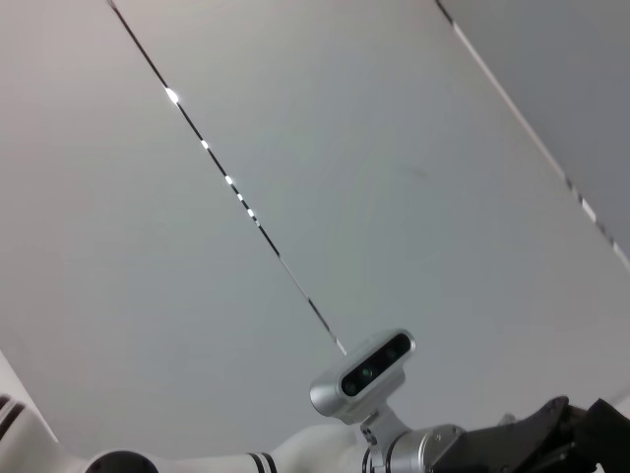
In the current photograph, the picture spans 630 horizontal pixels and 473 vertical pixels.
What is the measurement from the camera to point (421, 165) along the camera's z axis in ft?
2.853

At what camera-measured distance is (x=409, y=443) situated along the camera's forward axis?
44.9 centimetres

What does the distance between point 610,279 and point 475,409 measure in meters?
0.270

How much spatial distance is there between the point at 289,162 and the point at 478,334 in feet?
1.206

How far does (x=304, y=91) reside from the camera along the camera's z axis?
2.855 feet

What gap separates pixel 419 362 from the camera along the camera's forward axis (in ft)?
2.792

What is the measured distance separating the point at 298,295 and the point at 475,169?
316 mm

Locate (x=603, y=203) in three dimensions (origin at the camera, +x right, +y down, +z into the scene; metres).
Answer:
(0.392, -0.048, 0.836)

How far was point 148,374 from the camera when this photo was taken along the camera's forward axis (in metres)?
0.836

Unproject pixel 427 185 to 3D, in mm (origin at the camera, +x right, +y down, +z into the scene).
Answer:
(154, -76, 868)

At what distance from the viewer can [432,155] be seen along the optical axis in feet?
2.858

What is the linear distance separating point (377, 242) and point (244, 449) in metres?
0.344

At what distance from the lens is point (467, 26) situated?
0.861 m

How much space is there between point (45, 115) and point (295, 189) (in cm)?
36.8

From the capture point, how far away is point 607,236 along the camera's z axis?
0.868 m

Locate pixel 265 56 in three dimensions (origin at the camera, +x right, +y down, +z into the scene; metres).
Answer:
(-0.082, -0.264, 0.871)

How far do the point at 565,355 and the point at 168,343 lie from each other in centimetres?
56.3

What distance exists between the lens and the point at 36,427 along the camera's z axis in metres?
0.488
